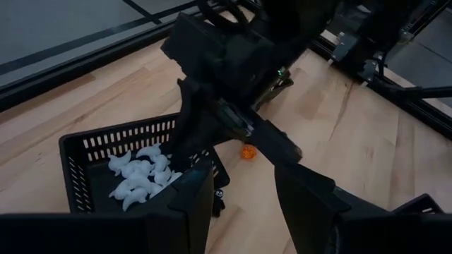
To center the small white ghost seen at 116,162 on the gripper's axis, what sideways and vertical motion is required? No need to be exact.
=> 15 centimetres left, then 8 centimetres down.
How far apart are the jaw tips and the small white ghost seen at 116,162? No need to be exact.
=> 22 centimetres.
